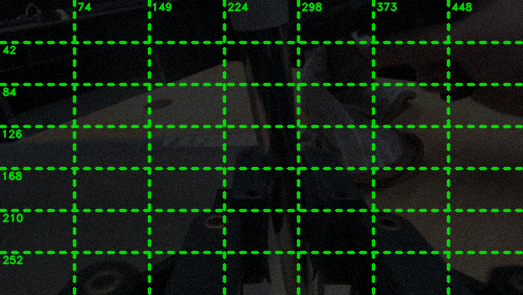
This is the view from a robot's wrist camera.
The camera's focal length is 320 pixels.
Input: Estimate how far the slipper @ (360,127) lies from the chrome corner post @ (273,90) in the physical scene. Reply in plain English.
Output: A string stretched from the chrome corner post @ (273,90) to the slipper @ (360,127) would measure 9.4 inches.
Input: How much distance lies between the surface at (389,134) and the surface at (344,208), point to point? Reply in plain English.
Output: distance from the surface at (389,134) to the surface at (344,208) is roughly 9.5 inches
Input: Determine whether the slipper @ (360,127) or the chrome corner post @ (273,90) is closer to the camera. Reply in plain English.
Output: In this photo, of the slipper @ (360,127) and the chrome corner post @ (273,90), the one closer to the camera is the chrome corner post.
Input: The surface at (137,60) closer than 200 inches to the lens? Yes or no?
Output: yes
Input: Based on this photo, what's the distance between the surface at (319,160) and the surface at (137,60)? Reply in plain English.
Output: A straight line from the surface at (319,160) to the surface at (137,60) would be 75.6 inches long.
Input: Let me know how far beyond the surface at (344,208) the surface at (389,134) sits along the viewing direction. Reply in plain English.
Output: Subtracting the depth of the surface at (344,208) from that of the surface at (389,134) gives 8.6 inches.
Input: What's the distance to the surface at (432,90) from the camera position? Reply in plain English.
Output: The camera sees the surface at (432,90) at a depth of 10.1 inches.
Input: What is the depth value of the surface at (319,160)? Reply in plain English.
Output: The camera is separated from the surface at (319,160) by 4.0 inches.
